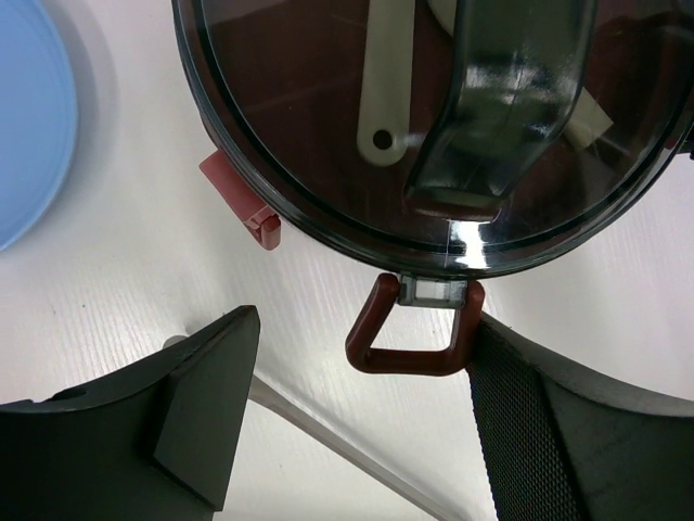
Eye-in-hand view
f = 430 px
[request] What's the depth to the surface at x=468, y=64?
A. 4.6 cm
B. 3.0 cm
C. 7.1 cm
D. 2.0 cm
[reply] C
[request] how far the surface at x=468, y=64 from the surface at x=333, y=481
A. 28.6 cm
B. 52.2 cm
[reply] A
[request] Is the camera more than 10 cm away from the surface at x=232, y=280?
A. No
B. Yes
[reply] B
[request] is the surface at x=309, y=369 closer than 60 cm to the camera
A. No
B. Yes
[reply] B
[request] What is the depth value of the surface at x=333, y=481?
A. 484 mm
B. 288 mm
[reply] B
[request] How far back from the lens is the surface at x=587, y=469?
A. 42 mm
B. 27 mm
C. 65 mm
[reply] C
